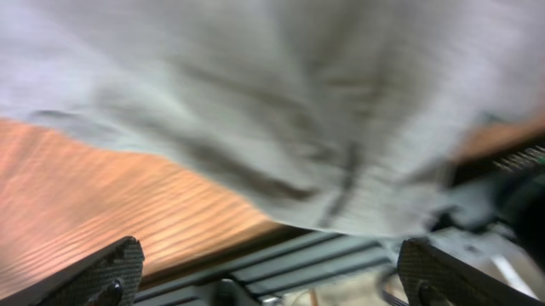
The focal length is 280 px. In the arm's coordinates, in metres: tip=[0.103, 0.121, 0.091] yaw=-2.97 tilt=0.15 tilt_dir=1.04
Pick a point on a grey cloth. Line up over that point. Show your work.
Grey cloth: at (309, 98)
Going straight down, the gripper lands at: (285, 125)
Error right in the picture ≈ 0.014 m
Error up in the picture ≈ 0.019 m
Picture right, in the arm's axes = (cos(yaw), sin(yaw)) = (cos(-2.97), sin(-2.97)) = (-0.985, -0.171)
Picture up, in the arm's axes = (-sin(yaw), cos(yaw)) = (0.171, -0.985)
Move = error right × picture right + error up × picture up = 0.014 × (-0.985, -0.171) + 0.019 × (0.171, -0.985) = (-0.011, -0.021) m
Goal = tip + move = (0.103, 0.121) + (-0.011, -0.021) = (0.092, 0.100) m
Distance to move = √((-0.011)² + (-0.021)²) = 0.024 m
Already lined up (within 0.02 m)? 0.024 ≥ 0.02, so no
